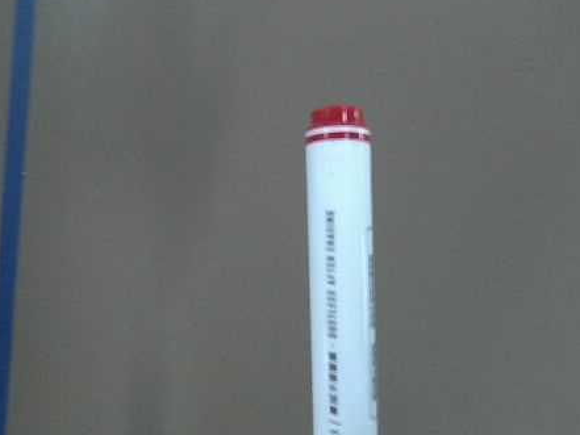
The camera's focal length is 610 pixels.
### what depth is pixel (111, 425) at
approx. 30.2 cm

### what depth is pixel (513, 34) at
approx. 30.0 cm

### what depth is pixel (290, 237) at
approx. 30.1 cm

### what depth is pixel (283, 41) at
approx. 30.4 cm

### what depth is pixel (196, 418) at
approx. 30.1 cm

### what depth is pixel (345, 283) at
approx. 12.6 cm

